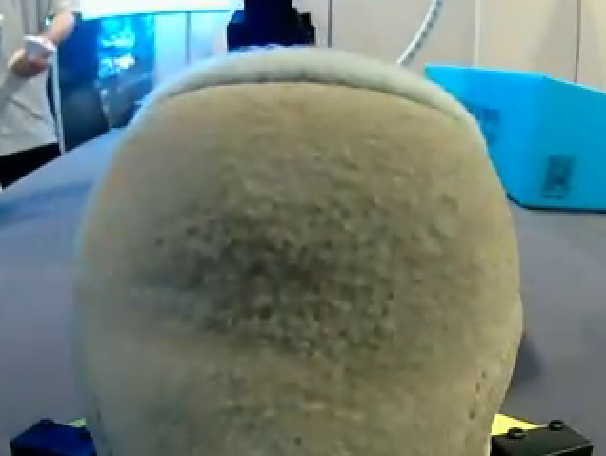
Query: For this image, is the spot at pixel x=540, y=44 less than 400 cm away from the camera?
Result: yes
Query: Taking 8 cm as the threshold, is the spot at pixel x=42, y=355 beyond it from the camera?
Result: yes
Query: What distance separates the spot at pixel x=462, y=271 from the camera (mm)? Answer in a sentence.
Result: The distance from the camera to the spot at pixel x=462, y=271 is 54 mm.
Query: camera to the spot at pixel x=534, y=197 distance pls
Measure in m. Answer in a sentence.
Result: From where the picture was taken, the spot at pixel x=534, y=197 is about 0.375 m away.
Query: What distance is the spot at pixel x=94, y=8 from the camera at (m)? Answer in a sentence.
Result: The camera is separated from the spot at pixel x=94, y=8 by 1.462 m.
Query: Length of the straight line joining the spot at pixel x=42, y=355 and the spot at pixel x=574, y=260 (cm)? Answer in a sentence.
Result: The distance separating the spot at pixel x=42, y=355 and the spot at pixel x=574, y=260 is roughly 36.7 cm.
